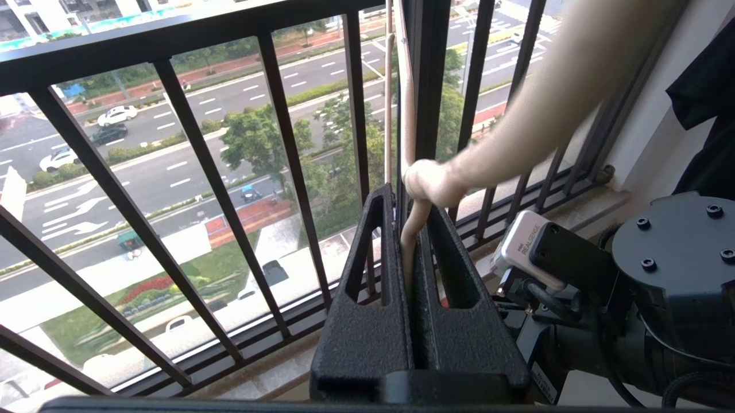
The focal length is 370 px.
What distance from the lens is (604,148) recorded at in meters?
1.179

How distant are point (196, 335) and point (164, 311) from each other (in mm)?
114

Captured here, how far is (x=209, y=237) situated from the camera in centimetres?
63.1

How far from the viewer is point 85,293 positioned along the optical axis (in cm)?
56.0

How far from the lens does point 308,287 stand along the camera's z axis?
33.80 inches

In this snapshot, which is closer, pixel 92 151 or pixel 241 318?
pixel 92 151

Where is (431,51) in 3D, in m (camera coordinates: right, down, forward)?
(0.098, -0.258, 0.585)

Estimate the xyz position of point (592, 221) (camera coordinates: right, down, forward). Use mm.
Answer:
(710, 24, 1177)

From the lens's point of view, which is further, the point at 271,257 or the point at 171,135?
the point at 271,257

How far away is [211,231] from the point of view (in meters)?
0.626

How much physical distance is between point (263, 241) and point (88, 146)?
315mm

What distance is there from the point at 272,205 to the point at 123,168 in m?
0.230

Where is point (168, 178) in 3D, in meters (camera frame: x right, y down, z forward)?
(-0.290, -0.051, 0.530)

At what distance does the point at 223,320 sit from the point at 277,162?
1.299ft

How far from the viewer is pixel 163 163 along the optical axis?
20.23 inches

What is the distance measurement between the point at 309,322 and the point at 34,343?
0.477 m

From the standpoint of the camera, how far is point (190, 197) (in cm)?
56.6

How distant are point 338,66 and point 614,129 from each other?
0.994 metres

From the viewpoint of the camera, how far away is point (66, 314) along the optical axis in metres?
0.593

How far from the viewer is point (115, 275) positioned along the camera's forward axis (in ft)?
1.933
